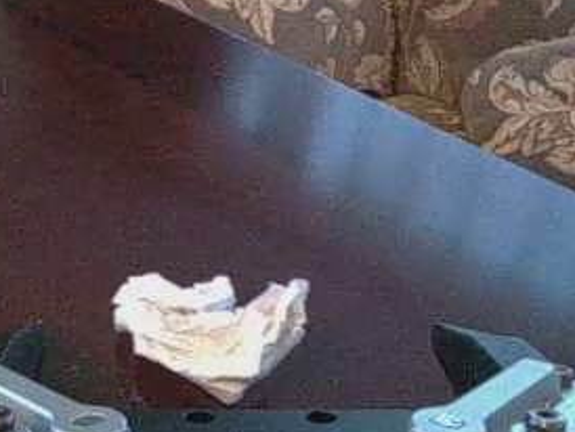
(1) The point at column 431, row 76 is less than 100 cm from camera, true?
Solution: No.
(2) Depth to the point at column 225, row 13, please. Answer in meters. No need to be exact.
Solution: 1.07 m.
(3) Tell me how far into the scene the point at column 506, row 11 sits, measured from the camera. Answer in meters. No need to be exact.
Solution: 1.28 m.
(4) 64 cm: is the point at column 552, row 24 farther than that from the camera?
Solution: Yes.
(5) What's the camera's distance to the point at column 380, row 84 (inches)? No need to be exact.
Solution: 54 in.
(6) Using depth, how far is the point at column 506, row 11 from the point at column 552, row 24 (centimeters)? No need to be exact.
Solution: 7 cm.
